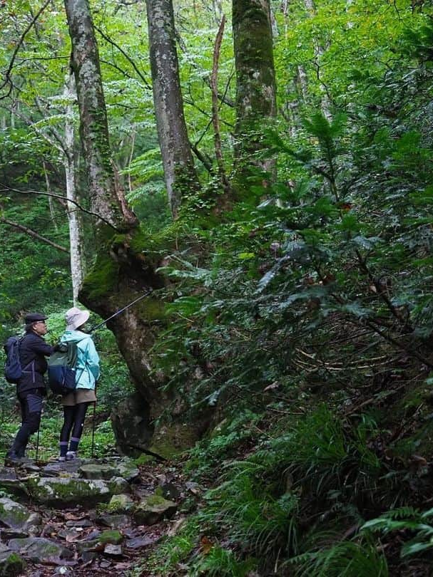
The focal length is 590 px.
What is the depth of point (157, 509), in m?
5.387
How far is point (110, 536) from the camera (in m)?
4.969
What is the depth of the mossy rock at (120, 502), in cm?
584.4
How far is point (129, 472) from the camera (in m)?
6.645
